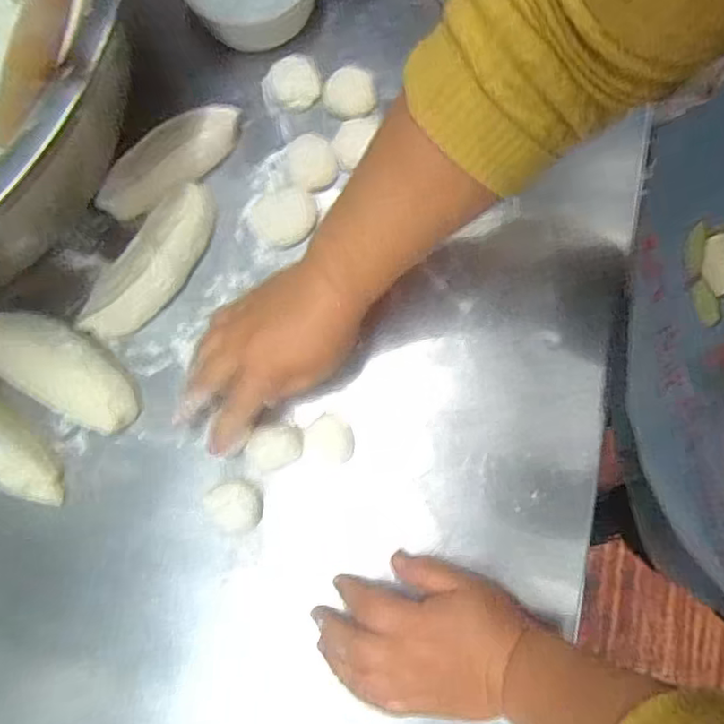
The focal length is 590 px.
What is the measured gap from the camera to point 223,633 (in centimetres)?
42.6

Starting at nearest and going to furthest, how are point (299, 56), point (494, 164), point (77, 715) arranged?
point (494, 164) → point (77, 715) → point (299, 56)

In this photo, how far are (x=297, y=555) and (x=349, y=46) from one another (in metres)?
0.417

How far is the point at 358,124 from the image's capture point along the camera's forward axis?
48.8cm

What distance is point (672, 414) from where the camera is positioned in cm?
24.8

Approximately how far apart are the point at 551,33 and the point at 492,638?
13.14 inches

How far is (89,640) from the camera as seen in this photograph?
1.415ft

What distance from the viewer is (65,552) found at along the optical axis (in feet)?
1.441

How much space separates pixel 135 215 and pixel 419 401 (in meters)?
0.273

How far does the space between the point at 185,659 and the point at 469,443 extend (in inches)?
10.11

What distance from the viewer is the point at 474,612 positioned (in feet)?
1.254

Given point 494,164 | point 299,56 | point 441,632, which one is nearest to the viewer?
point 494,164

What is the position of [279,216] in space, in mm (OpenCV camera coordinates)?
(-67, -118, 484)

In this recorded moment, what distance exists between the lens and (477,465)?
440mm

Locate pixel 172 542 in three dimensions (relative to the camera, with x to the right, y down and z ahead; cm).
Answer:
(-13.9, 13.3, 43.8)

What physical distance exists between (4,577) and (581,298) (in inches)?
18.69

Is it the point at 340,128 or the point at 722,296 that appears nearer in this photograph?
the point at 722,296

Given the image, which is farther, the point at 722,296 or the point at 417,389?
the point at 417,389

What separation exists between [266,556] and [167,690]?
0.114m

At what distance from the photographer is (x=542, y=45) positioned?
0.892ft

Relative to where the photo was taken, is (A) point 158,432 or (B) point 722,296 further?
(A) point 158,432

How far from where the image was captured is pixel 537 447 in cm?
44.0

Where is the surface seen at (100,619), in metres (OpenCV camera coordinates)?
(-0.191, 0.188, 0.434)
